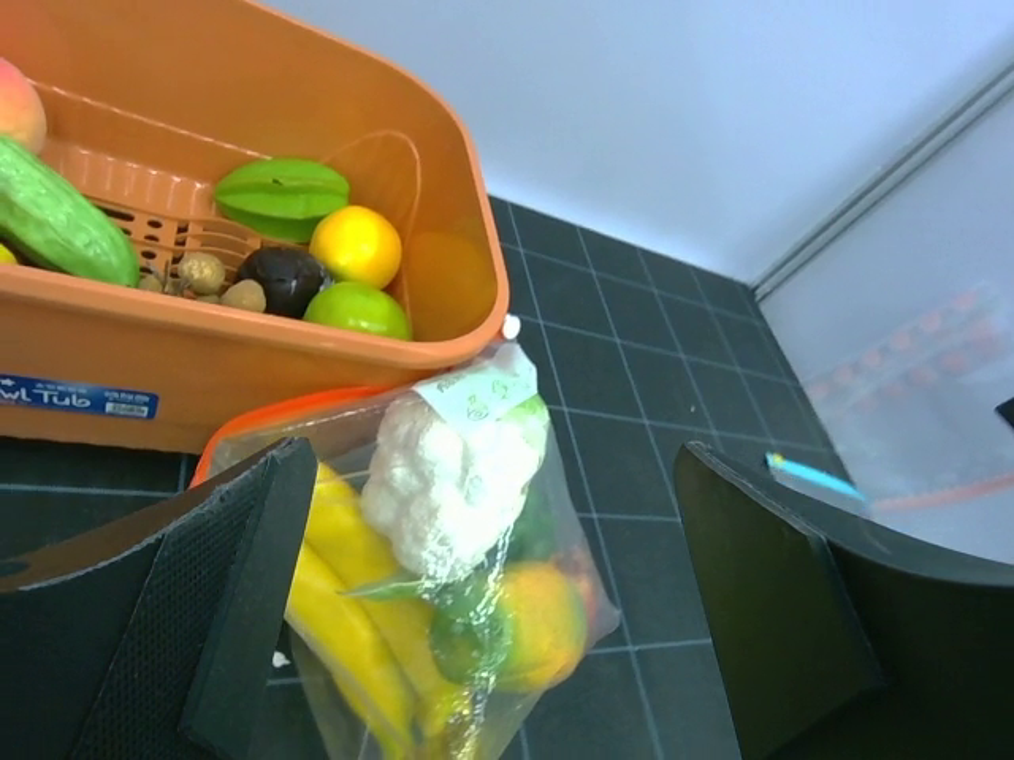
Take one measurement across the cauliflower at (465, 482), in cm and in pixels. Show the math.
Actual size ≈ 7.6 cm
Opposite edges: (372, 459), (524, 498)
Apparent size = √((524 - 372)² + (498 - 459)²) = 157 px
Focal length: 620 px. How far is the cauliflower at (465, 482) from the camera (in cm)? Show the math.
Depth = focal length · actual size / apparent size = 620 · 7.6 / 157 = 30.0 cm
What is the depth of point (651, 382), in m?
0.687
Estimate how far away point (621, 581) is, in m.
0.502
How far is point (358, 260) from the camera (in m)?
0.441
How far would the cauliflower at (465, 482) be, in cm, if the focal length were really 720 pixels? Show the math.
Depth = focal length · actual size / apparent size = 720 · 7.6 / 157 = 34.9 cm
